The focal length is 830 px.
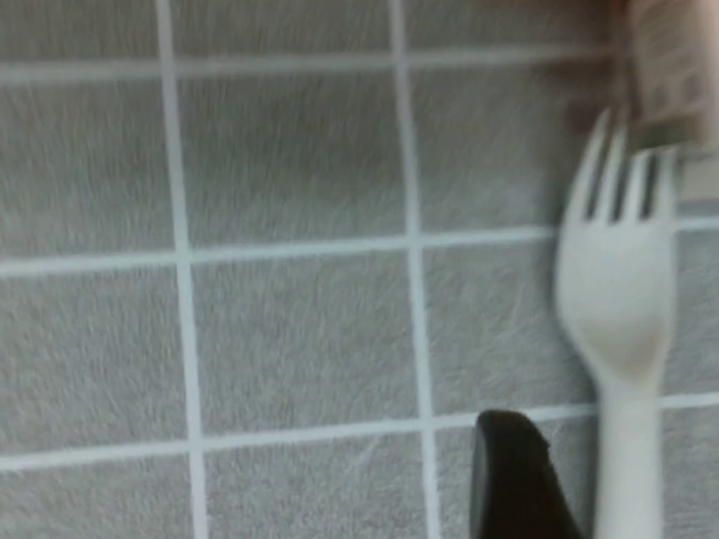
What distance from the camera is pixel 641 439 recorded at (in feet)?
0.661

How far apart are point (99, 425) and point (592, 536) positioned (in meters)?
0.118

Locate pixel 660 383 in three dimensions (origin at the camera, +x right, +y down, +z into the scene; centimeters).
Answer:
(7.3, 2.8, 20.6)

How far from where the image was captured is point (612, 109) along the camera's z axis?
0.675 ft

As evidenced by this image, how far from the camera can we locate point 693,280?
20.8cm

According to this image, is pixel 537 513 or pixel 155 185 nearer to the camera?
pixel 537 513

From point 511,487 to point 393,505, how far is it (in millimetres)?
112

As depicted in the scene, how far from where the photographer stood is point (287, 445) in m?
0.191

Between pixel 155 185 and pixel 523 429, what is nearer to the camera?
pixel 523 429

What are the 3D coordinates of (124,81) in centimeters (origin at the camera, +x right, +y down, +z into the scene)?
(-5.3, -4.3, 18.6)

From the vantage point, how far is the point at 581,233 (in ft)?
0.657

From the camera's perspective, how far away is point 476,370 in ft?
0.652

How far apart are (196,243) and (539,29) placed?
0.319 ft

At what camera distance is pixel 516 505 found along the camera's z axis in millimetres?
85

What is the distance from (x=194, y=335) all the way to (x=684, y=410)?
120mm

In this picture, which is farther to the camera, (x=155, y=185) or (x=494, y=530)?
(x=155, y=185)

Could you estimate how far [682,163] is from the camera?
196 mm

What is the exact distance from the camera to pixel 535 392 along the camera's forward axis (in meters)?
0.201

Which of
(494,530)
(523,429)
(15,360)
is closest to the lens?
(494,530)

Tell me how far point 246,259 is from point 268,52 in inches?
1.91

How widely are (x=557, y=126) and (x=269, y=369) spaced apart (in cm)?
9.1

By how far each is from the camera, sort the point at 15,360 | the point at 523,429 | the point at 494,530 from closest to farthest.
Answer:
the point at 494,530
the point at 523,429
the point at 15,360

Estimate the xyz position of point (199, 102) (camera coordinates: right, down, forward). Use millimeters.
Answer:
(-37, -38, 189)
